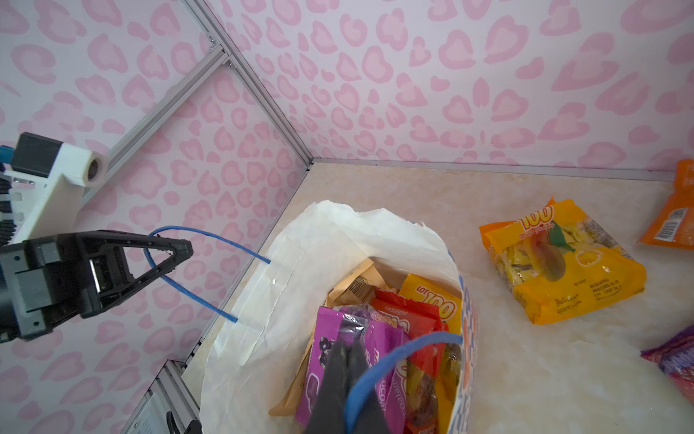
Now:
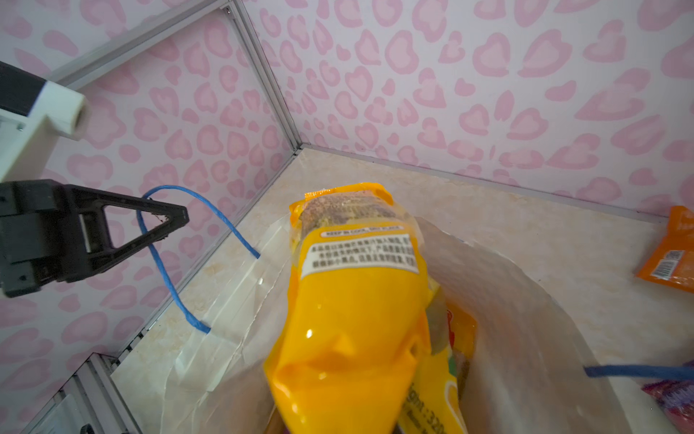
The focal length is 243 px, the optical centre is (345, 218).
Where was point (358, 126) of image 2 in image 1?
[356, 135]
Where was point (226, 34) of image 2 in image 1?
[232, 82]
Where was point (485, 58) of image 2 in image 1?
[450, 54]
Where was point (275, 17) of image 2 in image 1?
[268, 58]
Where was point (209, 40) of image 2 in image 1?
[218, 91]
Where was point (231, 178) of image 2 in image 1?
[255, 202]
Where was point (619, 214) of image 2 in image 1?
[627, 176]
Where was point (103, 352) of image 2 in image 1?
[174, 359]
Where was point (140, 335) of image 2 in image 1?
[199, 343]
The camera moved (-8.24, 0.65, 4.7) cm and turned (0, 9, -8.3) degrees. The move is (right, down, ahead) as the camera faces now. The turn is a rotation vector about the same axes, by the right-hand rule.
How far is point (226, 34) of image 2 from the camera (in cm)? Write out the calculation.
Match in image 1: (232, 82)
Lens distortion: small, but non-square pixels can throw off triangulation
Depth by eye: about 59.6 cm
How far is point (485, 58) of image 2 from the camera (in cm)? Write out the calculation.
Match in image 1: (450, 54)
Lens distortion: small, but non-square pixels can throw off triangulation
Depth by eye: about 40.8 cm
